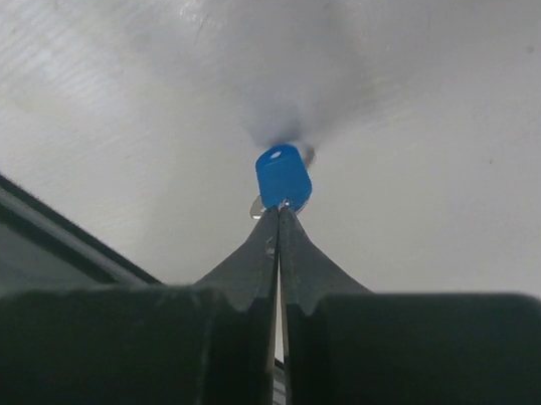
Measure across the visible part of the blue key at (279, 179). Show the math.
Real size: about 2.1 cm
Endpoints: (258, 183), (307, 174)
Apparent size = sqrt((307 - 258)^2 + (183 - 174)^2) = 50 px
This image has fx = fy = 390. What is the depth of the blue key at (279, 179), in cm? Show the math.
Depth = focal length * real size / apparent size = 390 * 2.1 / 50 = 16.4 cm
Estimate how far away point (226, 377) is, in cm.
4.2
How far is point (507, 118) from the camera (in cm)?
18.6
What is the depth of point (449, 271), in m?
0.287
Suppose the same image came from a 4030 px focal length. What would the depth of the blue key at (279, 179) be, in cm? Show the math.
Depth = focal length * real size / apparent size = 4030 * 2.1 / 50 = 169.3 cm
